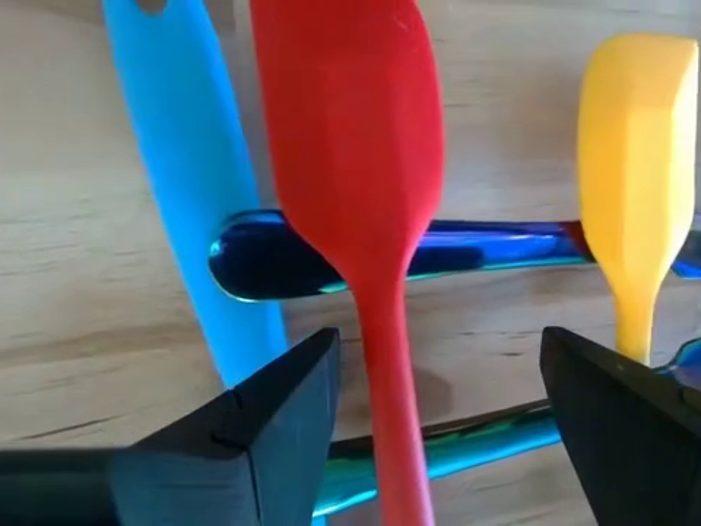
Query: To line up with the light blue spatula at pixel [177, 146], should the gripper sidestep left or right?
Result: left
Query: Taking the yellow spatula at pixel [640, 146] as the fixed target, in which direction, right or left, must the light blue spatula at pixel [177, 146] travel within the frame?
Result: right
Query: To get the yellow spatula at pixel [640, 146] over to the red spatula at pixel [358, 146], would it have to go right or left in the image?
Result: left
